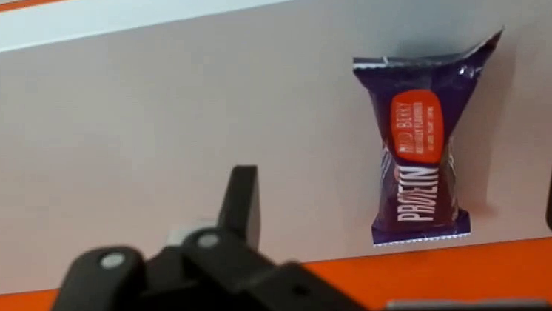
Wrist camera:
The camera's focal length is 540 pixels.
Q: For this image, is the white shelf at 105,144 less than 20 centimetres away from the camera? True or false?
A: false
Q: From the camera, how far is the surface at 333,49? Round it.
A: The photo places the surface at 333,49 at a depth of 20 centimetres.
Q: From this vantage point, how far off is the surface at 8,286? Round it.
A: The distance between the lens and the surface at 8,286 is 36 centimetres.
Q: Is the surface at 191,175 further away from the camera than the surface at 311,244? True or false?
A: false
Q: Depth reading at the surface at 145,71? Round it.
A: Relative to the camera, the surface at 145,71 sits at a depth of 21 centimetres.
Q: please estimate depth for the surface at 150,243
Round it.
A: In this image, the depth of the surface at 150,243 is roughly 31 centimetres.
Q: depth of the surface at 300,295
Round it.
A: Seen from the camera, the surface at 300,295 lies at a depth of 9 centimetres.
